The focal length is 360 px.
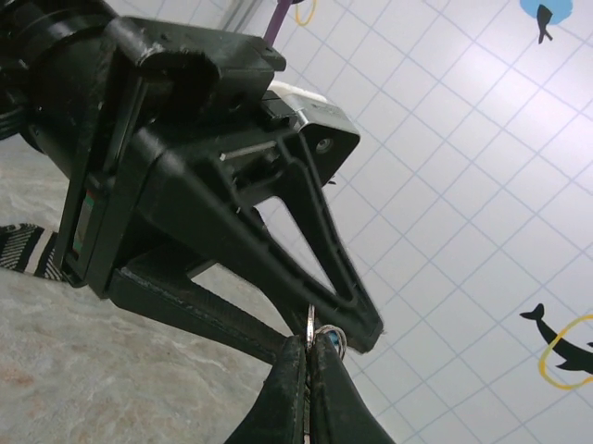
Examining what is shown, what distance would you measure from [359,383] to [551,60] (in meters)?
0.632

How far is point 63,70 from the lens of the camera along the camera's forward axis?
111 millimetres

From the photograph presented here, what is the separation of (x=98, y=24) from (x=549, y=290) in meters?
0.650

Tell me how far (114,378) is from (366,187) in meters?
0.492

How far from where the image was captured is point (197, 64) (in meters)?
0.095

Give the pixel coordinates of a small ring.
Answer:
(335, 341)

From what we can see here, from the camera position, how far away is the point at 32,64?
0.366 feet

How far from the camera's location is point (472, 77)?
594 millimetres

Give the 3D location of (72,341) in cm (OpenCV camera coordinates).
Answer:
(-25.7, 13.5, 40.6)

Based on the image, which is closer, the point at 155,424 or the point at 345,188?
the point at 155,424

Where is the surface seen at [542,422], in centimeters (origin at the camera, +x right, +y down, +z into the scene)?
(37.8, 31.2, 56.0)

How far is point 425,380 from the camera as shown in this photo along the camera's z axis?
634 mm

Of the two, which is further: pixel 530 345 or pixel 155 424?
pixel 530 345

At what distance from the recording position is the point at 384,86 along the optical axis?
655 millimetres

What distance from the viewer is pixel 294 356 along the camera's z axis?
0.260 ft

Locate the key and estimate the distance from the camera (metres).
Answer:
(310, 324), 0.100 metres

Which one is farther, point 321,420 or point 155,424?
point 155,424

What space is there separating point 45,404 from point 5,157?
41.1 cm

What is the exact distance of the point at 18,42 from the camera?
0.113m
